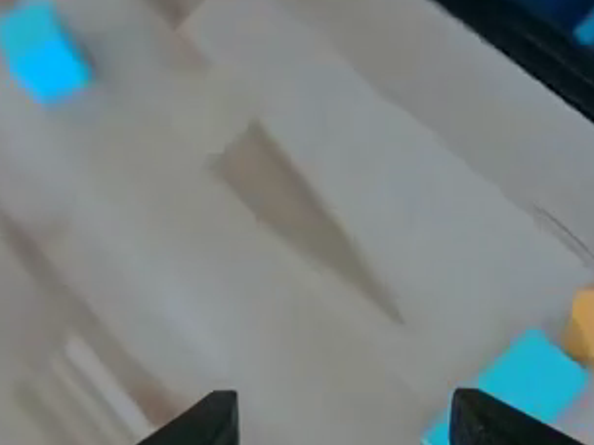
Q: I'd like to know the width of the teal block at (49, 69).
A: approx. 3.1 cm
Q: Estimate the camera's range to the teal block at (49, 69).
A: approx. 30.0 cm
